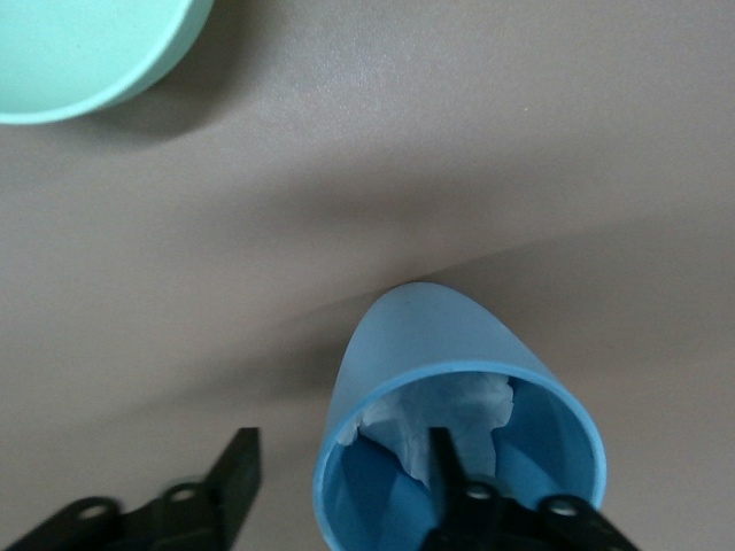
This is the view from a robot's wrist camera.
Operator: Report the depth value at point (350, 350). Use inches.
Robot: 6.5 inches
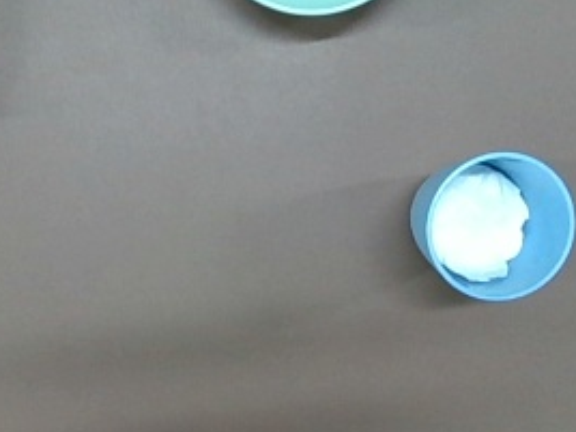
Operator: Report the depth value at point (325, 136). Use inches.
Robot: 21.4 inches
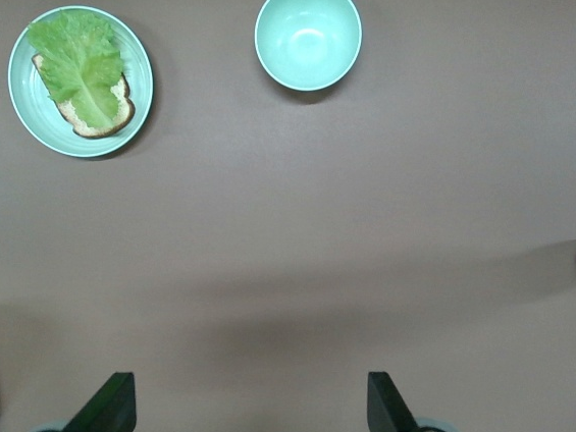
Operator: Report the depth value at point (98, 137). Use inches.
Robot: 21.7 inches
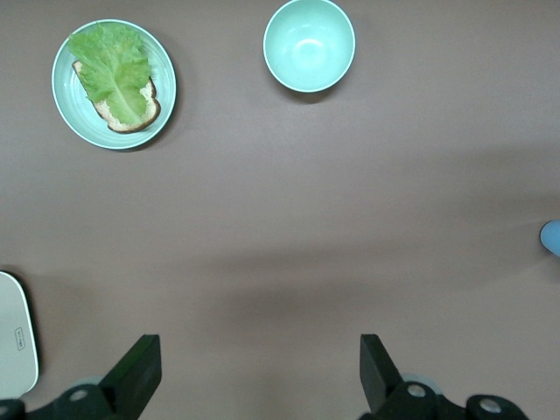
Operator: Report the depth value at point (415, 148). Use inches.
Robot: 22.0 inches
